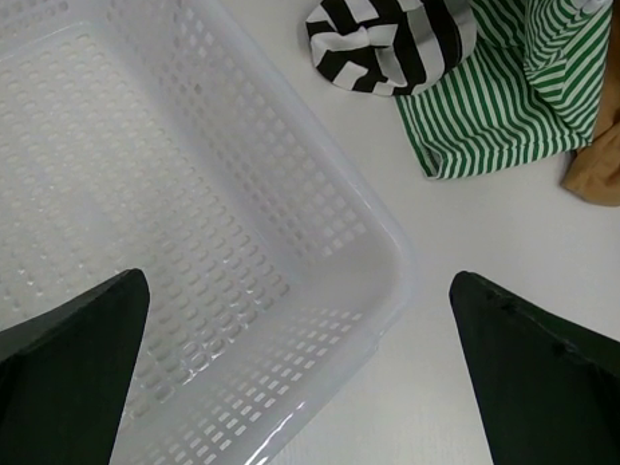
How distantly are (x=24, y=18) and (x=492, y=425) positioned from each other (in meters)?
0.396

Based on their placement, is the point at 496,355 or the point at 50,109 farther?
the point at 50,109

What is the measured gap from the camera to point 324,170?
1.071 ft

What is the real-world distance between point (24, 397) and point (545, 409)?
0.089 m

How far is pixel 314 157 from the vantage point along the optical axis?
0.326 m

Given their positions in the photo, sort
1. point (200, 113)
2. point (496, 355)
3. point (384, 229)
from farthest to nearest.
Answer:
point (200, 113) → point (384, 229) → point (496, 355)

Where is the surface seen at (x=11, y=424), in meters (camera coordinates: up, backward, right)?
(-0.029, -0.080, -0.046)

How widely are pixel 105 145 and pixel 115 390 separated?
297 mm

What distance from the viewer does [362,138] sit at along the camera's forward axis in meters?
0.458

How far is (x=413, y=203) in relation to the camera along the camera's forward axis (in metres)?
0.457

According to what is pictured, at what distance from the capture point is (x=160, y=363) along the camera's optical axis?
0.356m

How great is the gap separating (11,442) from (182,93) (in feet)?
1.071

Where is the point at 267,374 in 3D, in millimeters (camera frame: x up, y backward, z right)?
(-86, -319, -26)

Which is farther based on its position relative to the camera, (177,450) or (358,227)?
(358,227)

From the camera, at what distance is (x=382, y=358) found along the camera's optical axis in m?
0.412

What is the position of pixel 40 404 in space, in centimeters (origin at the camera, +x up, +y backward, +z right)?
(-2.9, -8.9, -4.6)

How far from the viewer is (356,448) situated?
388mm

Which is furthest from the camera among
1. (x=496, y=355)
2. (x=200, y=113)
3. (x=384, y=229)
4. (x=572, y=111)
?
(x=572, y=111)

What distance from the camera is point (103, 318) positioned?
11.5cm

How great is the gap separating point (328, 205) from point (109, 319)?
0.229 metres

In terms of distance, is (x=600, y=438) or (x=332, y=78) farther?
(x=332, y=78)

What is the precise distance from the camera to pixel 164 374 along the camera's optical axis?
35.5 cm

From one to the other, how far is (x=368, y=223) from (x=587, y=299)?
0.290 metres
